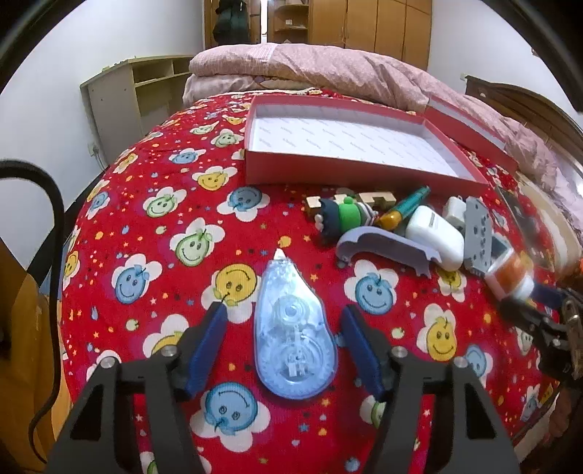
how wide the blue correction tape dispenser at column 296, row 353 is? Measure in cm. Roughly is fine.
about 4 centimeters
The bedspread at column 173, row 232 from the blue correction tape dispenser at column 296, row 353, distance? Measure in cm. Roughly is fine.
about 12 centimeters
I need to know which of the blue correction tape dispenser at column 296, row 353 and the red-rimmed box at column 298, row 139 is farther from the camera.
the red-rimmed box
